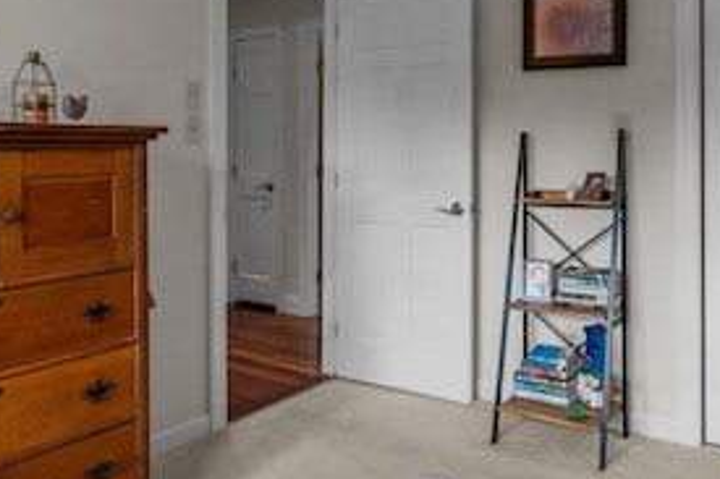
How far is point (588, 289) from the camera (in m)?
3.008
